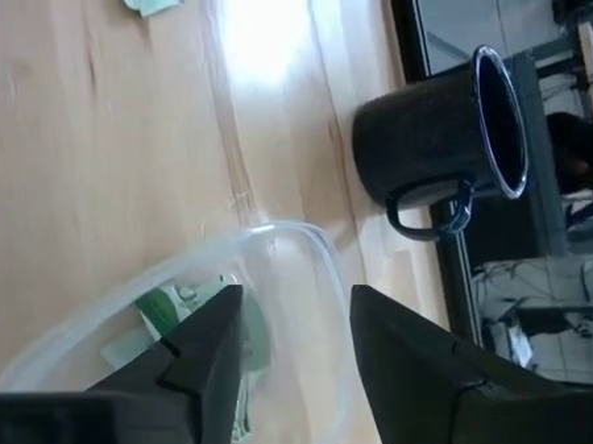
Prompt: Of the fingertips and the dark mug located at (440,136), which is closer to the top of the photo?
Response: The dark mug located at (440,136).

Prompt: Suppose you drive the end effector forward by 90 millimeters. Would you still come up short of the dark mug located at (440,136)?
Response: Yep.

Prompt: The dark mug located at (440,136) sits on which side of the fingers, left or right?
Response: right

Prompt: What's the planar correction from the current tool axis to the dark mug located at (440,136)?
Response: Right: 96 millimeters, then up: 21 millimeters.

